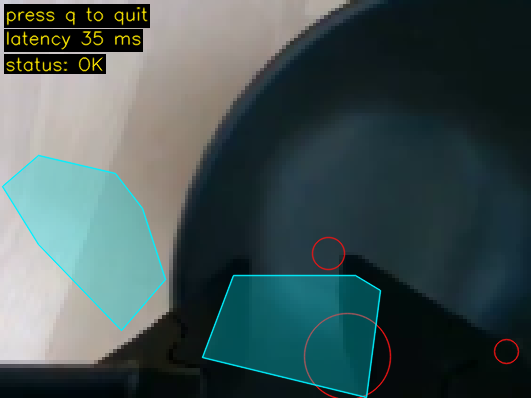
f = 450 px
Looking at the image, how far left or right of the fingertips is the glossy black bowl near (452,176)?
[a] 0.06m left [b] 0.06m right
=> [b]
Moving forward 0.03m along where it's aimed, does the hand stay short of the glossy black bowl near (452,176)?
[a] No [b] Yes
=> [b]
